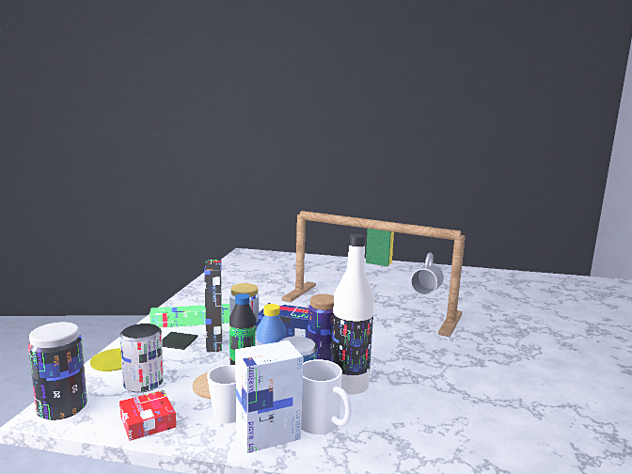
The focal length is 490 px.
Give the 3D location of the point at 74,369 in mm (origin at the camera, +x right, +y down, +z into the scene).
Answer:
(-404, 222, 821)

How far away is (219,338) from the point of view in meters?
1.073

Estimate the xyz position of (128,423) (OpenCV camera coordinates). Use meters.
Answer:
(-0.297, 0.296, 0.776)

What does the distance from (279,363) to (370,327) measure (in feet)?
0.758

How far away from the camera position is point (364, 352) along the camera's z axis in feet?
3.010

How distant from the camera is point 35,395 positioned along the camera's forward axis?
818 mm

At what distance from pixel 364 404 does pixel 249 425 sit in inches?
9.56

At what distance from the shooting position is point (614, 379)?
3.342ft

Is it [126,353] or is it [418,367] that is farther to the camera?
[418,367]

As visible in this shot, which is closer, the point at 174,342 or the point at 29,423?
the point at 29,423

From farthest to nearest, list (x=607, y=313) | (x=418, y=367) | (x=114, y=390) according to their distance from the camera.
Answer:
(x=607, y=313)
(x=418, y=367)
(x=114, y=390)

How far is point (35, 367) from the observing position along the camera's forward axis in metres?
0.799

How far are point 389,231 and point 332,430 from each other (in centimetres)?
59.9

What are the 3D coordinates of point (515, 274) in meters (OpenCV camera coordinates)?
(0.695, 0.130, 1.704)

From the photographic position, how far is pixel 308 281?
1.519 meters

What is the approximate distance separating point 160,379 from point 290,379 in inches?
12.27

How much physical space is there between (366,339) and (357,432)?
167 mm

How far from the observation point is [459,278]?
1.225 meters

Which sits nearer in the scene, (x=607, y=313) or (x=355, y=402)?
(x=355, y=402)

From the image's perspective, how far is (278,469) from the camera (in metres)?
0.727

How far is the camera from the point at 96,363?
39.56 inches

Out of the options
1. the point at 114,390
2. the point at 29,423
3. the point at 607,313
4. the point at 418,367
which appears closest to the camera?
the point at 29,423

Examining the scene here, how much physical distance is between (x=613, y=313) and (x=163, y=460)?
4.082 feet
